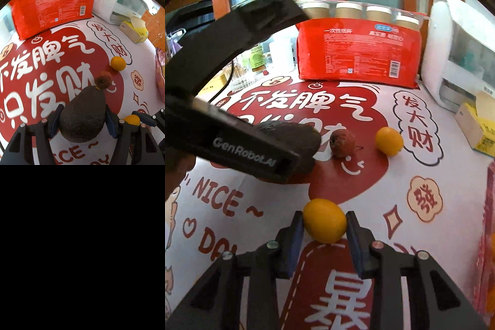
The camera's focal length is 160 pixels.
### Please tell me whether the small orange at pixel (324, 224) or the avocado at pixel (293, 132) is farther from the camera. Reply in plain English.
Looks like the avocado.

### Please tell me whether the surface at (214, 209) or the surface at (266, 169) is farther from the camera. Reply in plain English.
Looks like the surface at (214, 209).

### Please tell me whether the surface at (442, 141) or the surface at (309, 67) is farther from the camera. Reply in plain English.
Looks like the surface at (309, 67).

